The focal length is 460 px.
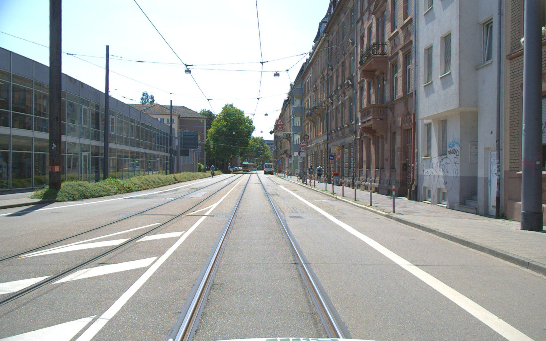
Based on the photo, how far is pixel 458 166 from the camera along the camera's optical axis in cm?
1695

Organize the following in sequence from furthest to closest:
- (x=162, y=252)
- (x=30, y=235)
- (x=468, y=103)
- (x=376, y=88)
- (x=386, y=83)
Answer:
(x=376, y=88), (x=386, y=83), (x=468, y=103), (x=30, y=235), (x=162, y=252)

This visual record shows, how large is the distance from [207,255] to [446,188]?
12.8 m

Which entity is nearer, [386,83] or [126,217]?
[126,217]

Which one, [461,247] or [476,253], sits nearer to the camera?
[476,253]

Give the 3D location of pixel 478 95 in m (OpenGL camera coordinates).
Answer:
(6.77, 2.31, -15.45)

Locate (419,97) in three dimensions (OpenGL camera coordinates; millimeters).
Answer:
(5950, 2788, -19194)

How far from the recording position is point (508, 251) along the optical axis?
837cm

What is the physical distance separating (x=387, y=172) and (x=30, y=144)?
21.4m

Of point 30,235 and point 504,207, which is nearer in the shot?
point 30,235

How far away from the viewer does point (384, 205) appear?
19.1 m

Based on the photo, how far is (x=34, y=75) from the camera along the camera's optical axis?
2631cm

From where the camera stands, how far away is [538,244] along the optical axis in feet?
29.3

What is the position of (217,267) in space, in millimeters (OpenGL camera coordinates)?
(-941, -1500, -7254)

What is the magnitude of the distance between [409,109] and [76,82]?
2263 cm

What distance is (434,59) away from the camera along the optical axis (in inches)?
698

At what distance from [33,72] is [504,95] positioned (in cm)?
2421

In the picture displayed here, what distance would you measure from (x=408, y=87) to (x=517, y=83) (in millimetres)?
10113

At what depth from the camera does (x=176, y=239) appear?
9.57 meters

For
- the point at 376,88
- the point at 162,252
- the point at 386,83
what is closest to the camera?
the point at 162,252

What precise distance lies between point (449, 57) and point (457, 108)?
2007 millimetres

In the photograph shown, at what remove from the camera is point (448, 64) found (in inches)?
657

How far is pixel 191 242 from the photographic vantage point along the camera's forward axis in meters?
9.35
